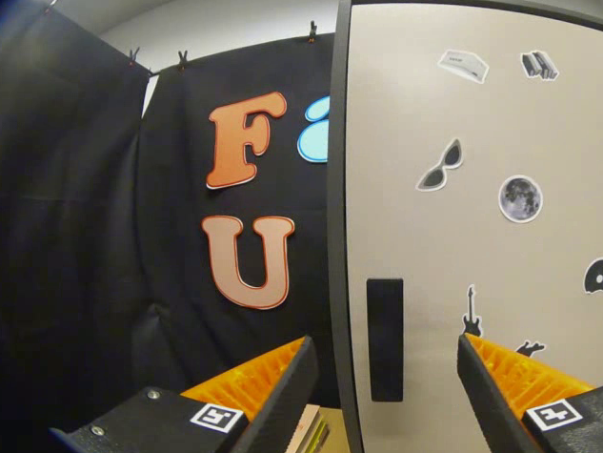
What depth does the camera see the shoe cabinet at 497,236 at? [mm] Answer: The depth is 223 millimeters.
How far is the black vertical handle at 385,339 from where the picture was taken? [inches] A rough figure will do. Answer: About 9 inches.
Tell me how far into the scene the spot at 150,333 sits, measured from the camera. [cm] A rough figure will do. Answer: That's 89 centimeters.
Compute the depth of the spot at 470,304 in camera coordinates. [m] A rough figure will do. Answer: Close to 0.23 meters.
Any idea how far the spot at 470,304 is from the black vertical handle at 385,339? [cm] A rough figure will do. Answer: ~8 centimeters
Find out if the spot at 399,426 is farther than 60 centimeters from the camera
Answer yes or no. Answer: no
